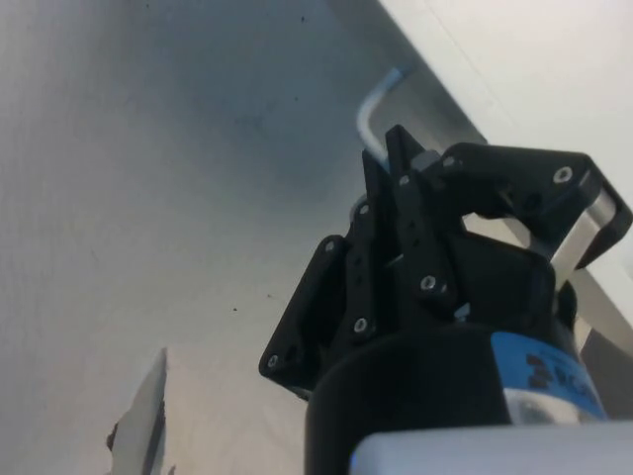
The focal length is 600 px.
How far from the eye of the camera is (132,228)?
0.498 meters

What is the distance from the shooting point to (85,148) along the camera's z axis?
47.1cm

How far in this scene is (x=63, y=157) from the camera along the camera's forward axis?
469 mm

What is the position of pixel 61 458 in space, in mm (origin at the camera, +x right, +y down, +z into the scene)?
(-230, 189, 544)

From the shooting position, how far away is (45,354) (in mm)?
513

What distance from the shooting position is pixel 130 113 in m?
0.470

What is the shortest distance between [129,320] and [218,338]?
7.9 centimetres

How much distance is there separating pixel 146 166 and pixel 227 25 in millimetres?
128

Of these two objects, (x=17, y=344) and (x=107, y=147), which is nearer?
(x=107, y=147)

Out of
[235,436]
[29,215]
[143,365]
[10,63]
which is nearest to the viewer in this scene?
[10,63]

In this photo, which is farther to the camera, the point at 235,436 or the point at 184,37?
the point at 235,436

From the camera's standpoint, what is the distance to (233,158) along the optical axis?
1.639 feet

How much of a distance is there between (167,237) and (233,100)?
0.127 metres

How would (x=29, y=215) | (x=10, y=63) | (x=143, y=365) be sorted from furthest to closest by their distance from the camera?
(x=143, y=365), (x=29, y=215), (x=10, y=63)

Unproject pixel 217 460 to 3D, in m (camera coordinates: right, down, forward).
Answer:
(-0.098, 0.205, 0.583)

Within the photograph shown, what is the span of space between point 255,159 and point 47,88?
164 mm

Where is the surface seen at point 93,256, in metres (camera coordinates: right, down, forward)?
(-0.185, 0.007, 0.498)

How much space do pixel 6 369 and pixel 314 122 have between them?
0.331 metres

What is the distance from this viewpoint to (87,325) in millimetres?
514

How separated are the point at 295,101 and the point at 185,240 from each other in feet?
0.489

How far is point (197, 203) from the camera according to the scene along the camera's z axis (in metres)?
0.504

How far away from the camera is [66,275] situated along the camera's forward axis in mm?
497
